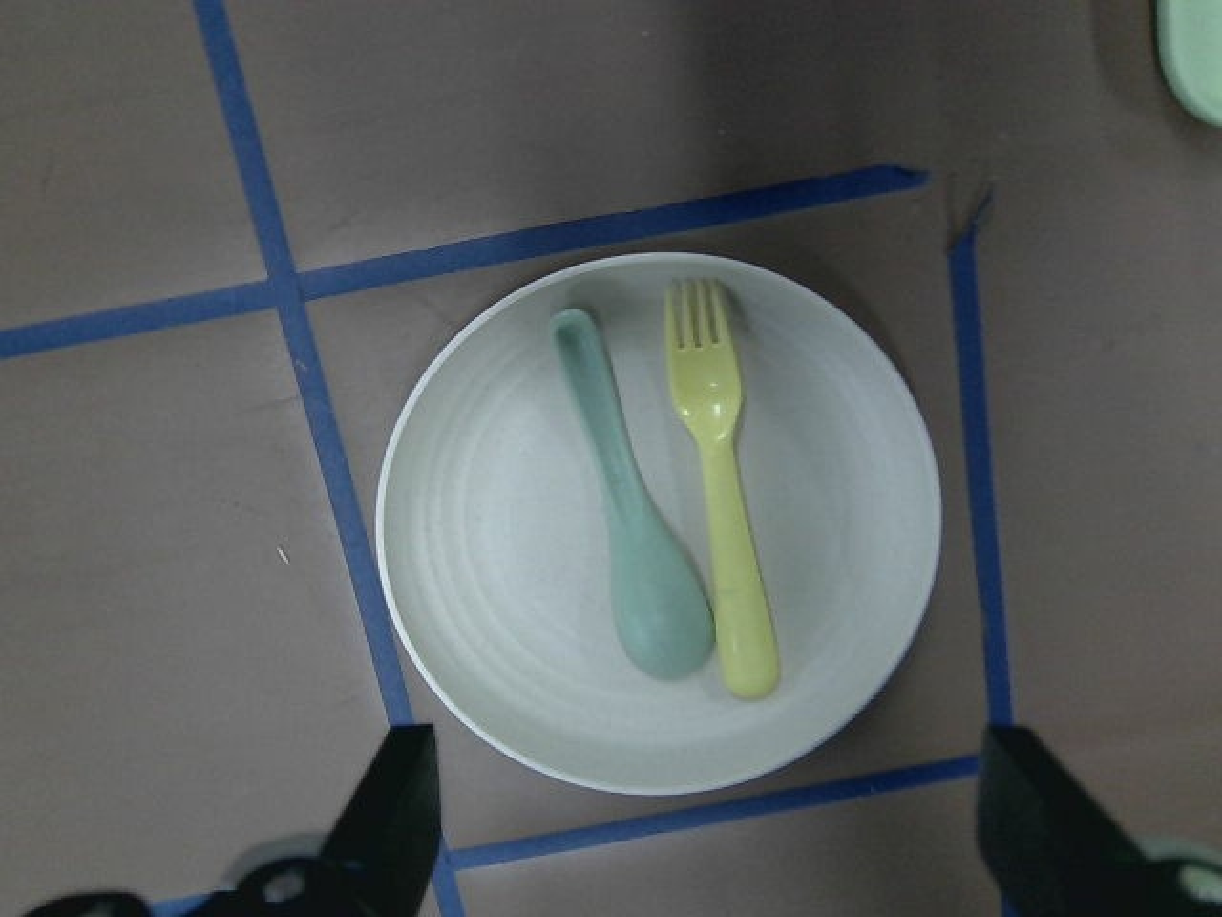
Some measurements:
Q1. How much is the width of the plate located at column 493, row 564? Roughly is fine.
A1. 0.21 m

